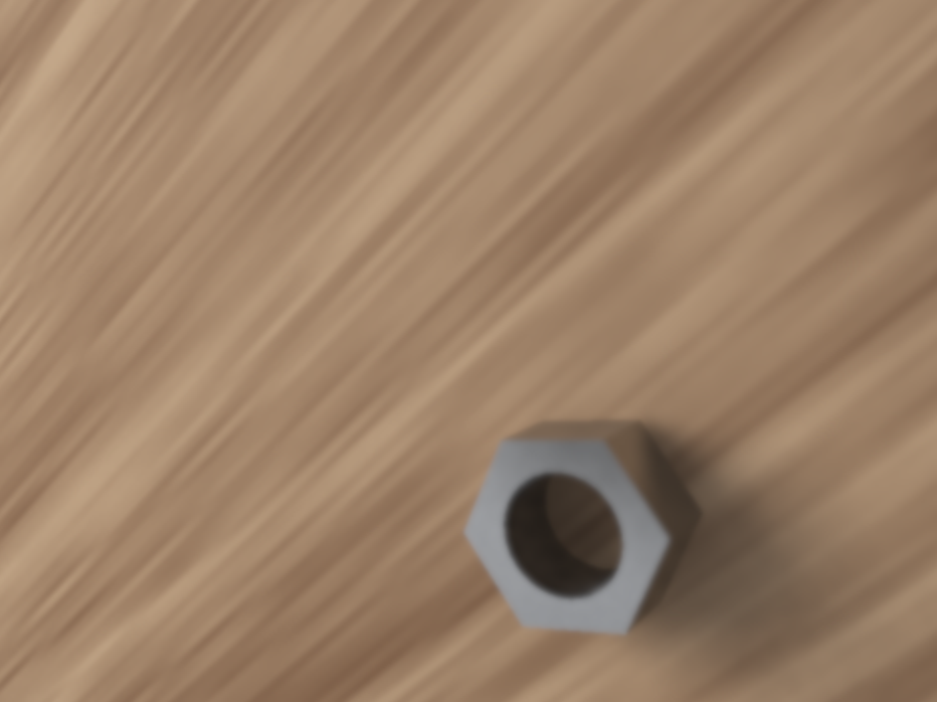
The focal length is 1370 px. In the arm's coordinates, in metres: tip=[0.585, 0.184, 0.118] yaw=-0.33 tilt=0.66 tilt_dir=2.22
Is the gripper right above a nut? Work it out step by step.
Nut: pixel (536, 547)
Where the gripper would land, going straight down: (626, 550)
Gap right in the image ≈ -0.010 m
Gap up in the image ≈ -0.002 m
Image right, in the arm's axes = (cos(yaw), sin(yaw)) = (cos(-0.33), sin(-0.33)) = (0.946, -0.324)
Image up, in the arm's axes = (-sin(yaw), cos(yaw)) = (0.324, 0.946)
Move = gap right * image right + gap up * image up = -0.010 * (0.946, -0.324) + (-0.002) * (0.324, 0.946) = (-0.010, 0.001) m
Target = tip + move = (0.585, 0.184) + (-0.010, 0.001) = (0.575, 0.185) m
Distance to move = sqrt((-0.010)^2 + 0.001^2) = 0.010 m
Lined up (within 0.02 m)? 0.010 < 0.02, so yes
